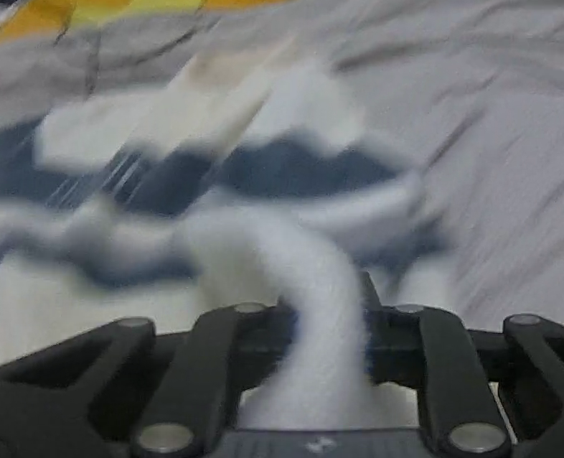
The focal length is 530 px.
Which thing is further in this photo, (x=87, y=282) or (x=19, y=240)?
(x=19, y=240)

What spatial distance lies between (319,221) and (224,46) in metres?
0.419

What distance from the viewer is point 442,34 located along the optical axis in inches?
24.83

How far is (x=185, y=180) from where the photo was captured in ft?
1.592

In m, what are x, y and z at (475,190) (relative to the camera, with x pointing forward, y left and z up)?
(0.424, -0.162, 0.030)

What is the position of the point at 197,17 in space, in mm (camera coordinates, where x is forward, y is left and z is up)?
(758, 133, 318)

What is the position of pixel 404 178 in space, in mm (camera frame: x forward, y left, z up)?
(402, -94, 38)

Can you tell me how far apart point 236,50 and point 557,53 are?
0.427 metres

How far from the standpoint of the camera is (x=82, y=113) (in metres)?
0.628

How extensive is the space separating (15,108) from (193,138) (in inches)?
14.37

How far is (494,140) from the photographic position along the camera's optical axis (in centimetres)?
47.3

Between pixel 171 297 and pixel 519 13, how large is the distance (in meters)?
0.594

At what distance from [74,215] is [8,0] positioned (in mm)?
1030

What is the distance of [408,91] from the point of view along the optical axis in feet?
1.842

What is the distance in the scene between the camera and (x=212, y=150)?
1.649 feet

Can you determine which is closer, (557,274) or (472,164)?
(557,274)

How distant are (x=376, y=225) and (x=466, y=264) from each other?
7.3 cm

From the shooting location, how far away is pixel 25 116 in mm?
685

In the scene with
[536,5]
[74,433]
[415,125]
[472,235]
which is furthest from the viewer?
[536,5]

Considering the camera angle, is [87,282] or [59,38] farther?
[59,38]

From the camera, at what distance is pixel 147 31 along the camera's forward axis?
75.5cm

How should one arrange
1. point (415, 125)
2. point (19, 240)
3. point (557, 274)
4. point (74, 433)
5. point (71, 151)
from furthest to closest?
point (71, 151), point (415, 125), point (19, 240), point (557, 274), point (74, 433)

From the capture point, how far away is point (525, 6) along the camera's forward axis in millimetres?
649
